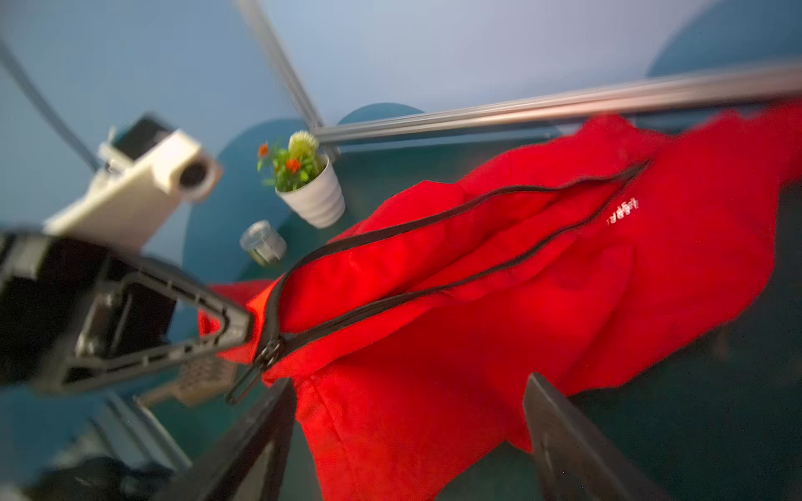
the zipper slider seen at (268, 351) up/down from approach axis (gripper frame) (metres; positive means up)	-0.042
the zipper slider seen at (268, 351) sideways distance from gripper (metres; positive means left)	+0.075
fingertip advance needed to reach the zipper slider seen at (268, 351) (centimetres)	5.2
